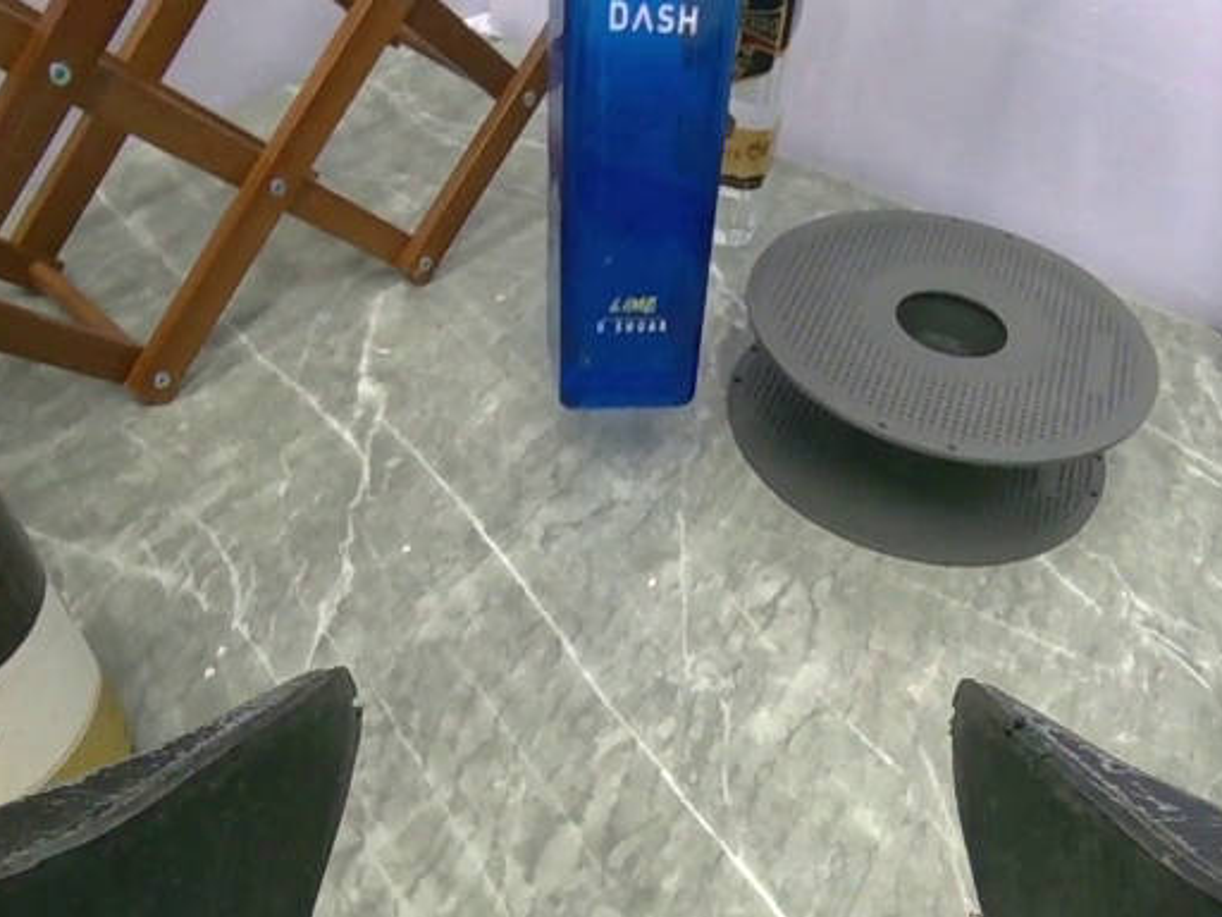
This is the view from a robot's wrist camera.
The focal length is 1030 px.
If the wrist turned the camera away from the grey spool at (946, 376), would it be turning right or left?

Left

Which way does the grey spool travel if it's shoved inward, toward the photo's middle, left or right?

Left

